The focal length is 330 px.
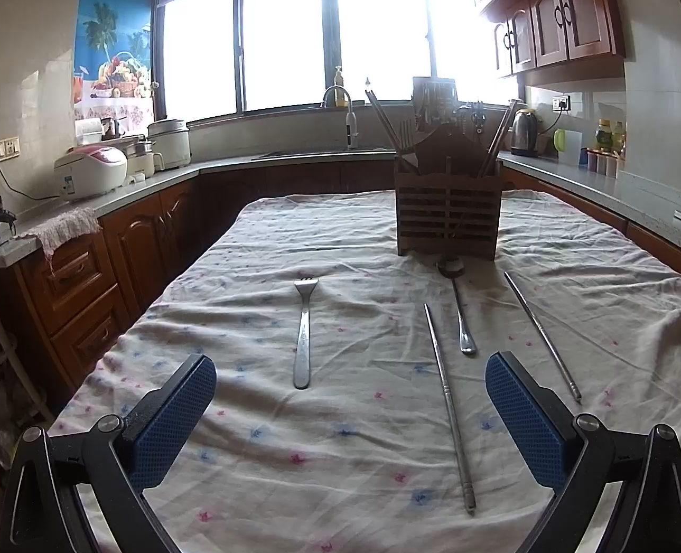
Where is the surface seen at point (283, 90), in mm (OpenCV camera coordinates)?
(-393, -1256, 1938)

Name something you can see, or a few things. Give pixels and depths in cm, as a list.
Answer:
- spoon [458, 307]: 32.0 cm
- kettle [523, 135]: 130.5 cm
- table [344, 467]: 17.0 cm
- fork [304, 332]: 30.1 cm
- wooden utensil holder [447, 215]: 41.5 cm
- sink tap [351, 133]: 171.8 cm

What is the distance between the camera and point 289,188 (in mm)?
1470

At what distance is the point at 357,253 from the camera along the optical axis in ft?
1.515

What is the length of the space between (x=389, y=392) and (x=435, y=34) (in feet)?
7.565

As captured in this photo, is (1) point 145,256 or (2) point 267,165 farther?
(2) point 267,165

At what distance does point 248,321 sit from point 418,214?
0.856ft

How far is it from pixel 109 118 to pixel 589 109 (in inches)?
101.57

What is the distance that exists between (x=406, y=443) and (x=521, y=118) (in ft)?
5.394

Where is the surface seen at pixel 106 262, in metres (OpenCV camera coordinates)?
(-0.771, -0.037, 0.874)

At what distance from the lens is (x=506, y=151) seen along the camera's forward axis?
1.560m

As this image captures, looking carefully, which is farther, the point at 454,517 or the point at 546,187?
the point at 546,187

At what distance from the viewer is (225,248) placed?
0.517 metres

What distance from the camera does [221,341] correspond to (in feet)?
0.943

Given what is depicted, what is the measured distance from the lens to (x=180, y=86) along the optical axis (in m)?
1.917

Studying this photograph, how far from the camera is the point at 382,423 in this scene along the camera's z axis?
0.199 m

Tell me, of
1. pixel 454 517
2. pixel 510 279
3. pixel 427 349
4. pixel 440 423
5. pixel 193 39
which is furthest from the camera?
pixel 193 39

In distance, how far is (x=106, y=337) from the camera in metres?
0.864
